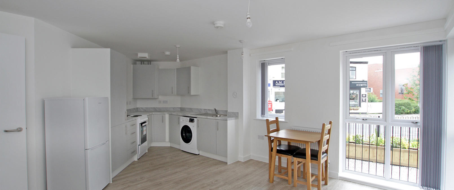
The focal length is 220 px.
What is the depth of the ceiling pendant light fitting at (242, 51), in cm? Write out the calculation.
Edges: (241, 39), (241, 58)
Real size ≈ 36.4 cm
Size in the image = 58 - 39 = 19 px
Depth = focal length × real size / size in the image = 220 × 36.4 / 19 = 421.5 cm
